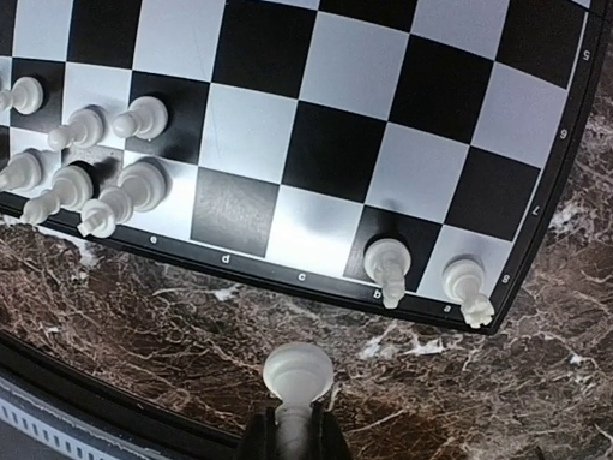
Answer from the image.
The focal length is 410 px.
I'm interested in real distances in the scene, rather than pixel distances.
- Give me the direct distance from pixel (233, 184) to pixel (547, 148). Round it.
- That's roughly 12 centimeters.
- Give the range difference of pixel (569, 401) relative to pixel (556, 155). Round it.
- About 7 centimeters.
- How far away does pixel (236, 155) sit from the point where this was shot? Round it.
- The camera is 15 centimeters from pixel (236, 155).
- Does pixel (380, 207) fall at a range of less than 36 centimeters from the camera?
- Yes
